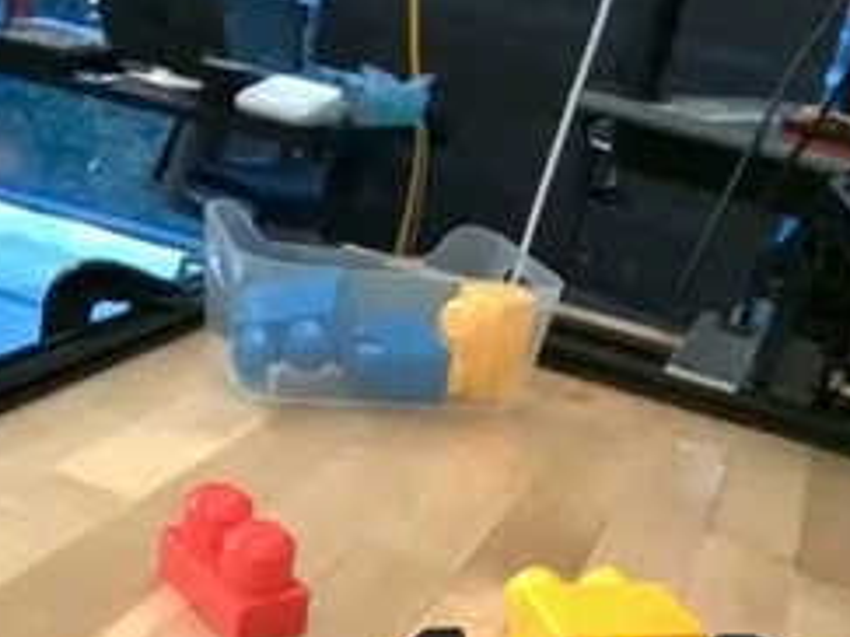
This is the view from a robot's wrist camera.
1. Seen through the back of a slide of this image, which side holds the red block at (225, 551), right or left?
right
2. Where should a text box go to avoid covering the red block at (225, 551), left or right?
right
